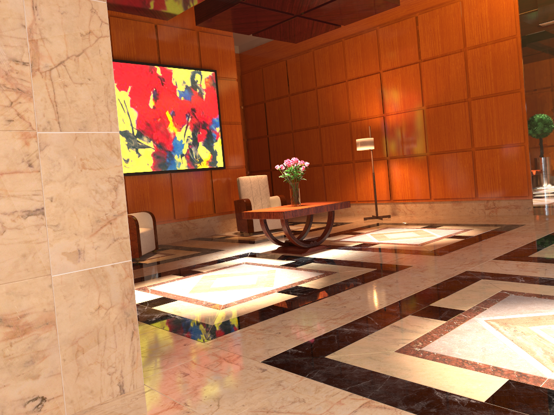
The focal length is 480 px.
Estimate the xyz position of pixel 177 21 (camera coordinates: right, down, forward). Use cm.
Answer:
(-166, -278, 799)

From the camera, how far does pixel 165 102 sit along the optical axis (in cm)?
767

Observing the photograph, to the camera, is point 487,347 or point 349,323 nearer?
point 487,347

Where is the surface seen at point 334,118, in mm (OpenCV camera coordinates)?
(1165, -1423, 9694)

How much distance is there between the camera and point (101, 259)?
214 centimetres

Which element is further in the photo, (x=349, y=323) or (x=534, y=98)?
(x=534, y=98)

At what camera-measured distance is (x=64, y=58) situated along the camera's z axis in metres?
2.06

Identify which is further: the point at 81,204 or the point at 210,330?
the point at 210,330

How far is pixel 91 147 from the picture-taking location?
2.13m

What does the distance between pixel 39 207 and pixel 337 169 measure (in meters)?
8.10

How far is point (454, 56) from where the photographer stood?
307 inches

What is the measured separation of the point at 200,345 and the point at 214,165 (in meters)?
5.72

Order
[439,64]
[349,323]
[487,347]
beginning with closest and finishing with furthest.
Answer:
[487,347] < [349,323] < [439,64]

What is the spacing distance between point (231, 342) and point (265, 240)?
13.9ft

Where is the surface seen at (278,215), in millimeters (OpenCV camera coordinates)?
(15, 296, 5250)

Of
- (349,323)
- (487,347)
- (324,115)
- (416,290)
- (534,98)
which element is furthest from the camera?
(324,115)

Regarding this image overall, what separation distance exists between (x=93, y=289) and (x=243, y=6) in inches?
210

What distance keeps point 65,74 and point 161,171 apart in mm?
5584

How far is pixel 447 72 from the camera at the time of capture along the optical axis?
7902 millimetres

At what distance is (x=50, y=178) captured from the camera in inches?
78.8

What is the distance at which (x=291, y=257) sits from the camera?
5372mm

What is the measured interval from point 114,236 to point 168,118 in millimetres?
5768

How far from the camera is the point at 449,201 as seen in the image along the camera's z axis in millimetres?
8111
